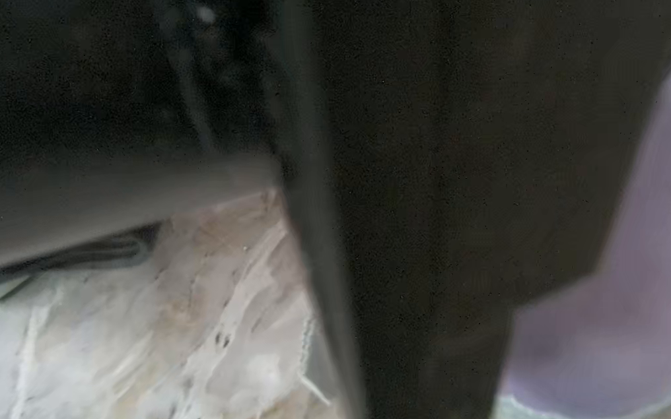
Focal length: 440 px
camera proximity the spot at x=193, y=244 vs the spot at x=212, y=350: spot at x=212, y=350
the spot at x=182, y=222 depth from viewpoint (inches): 6.6
nearest to cam (the spot at x=20, y=284|the spot at x=113, y=410): spot at x=113, y=410
depth to the spot at x=76, y=365 (inches): 6.3
d(the spot at x=182, y=222, the spot at x=19, y=376) (inches): 2.6
Euclidean the spot at x=76, y=365–the spot at x=193, y=244 (inches): 1.9
